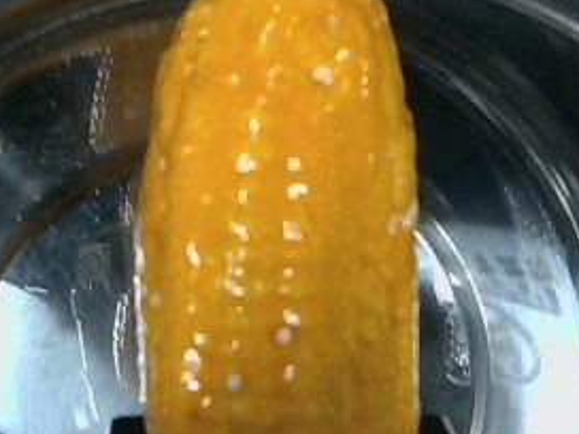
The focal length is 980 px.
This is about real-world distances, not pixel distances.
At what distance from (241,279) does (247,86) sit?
28 millimetres

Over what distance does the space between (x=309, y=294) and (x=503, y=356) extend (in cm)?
12.4

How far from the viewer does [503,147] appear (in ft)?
0.74

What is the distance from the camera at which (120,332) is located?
0.784 feet

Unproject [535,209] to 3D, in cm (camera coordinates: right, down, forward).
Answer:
(5.6, -0.2, 23.2)

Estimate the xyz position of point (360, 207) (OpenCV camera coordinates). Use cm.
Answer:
(1.0, -0.1, 14.2)

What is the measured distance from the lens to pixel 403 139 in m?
0.15

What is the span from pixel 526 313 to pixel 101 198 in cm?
10.6

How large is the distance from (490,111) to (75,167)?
0.307 feet

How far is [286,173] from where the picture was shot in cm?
13.9

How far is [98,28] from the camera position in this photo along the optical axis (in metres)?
0.18

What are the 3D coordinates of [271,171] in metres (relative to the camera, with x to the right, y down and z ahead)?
(-0.003, -0.006, 0.139)

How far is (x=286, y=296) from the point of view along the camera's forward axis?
0.14 m

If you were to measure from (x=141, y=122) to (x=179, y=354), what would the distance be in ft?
0.29

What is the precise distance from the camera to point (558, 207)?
22.9 centimetres

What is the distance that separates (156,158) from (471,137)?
0.10 meters

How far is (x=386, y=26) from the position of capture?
0.15 metres

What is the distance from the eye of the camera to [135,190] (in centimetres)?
22.9
